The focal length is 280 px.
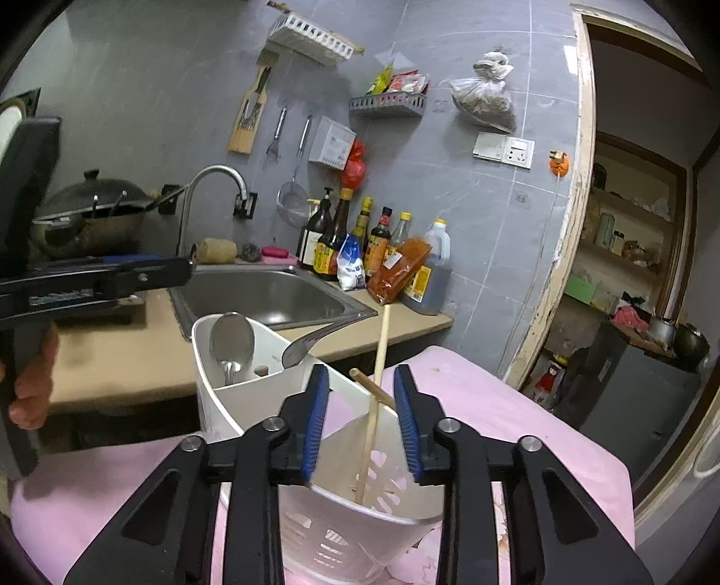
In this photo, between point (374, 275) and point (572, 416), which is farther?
point (572, 416)

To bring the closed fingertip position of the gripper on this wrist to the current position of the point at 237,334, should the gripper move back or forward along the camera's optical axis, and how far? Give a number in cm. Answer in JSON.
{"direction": "forward", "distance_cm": 6.0}

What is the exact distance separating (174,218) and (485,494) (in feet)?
2.622

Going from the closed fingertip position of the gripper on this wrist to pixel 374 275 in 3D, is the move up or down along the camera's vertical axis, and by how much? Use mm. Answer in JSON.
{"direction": "up", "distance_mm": 108}

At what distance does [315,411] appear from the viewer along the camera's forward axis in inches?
3.62

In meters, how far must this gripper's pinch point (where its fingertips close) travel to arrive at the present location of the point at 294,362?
0.056

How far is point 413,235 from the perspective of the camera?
0.822m

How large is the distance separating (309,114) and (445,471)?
3.132ft

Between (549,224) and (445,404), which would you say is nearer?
(445,404)

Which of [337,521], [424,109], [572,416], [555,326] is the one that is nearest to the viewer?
[337,521]

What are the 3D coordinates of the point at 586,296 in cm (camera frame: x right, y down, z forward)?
(142.6, -2.7, 128.9)

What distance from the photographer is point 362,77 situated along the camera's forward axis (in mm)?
788

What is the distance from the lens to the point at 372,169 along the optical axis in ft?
2.990

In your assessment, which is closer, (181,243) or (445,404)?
(445,404)

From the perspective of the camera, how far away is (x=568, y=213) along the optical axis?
1.682ft

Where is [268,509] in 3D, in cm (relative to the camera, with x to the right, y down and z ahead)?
(-2.0, 4.8, 4.8)

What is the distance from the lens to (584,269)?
1.397 meters

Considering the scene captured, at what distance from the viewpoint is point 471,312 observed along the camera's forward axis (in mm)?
715

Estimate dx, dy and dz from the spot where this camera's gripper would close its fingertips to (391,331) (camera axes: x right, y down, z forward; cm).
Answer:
(7.0, 2.7, 43.5)

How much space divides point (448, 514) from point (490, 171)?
78.9cm

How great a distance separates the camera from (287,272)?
792mm

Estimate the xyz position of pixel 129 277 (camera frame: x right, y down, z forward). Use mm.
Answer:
(-124, -12, 114)

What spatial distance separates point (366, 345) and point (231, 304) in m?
0.410

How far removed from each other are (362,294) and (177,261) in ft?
2.048

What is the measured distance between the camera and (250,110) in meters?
0.604

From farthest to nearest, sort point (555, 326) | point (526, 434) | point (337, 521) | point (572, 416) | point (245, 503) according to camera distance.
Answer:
1. point (555, 326)
2. point (572, 416)
3. point (526, 434)
4. point (337, 521)
5. point (245, 503)

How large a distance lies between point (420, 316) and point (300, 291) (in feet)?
1.100
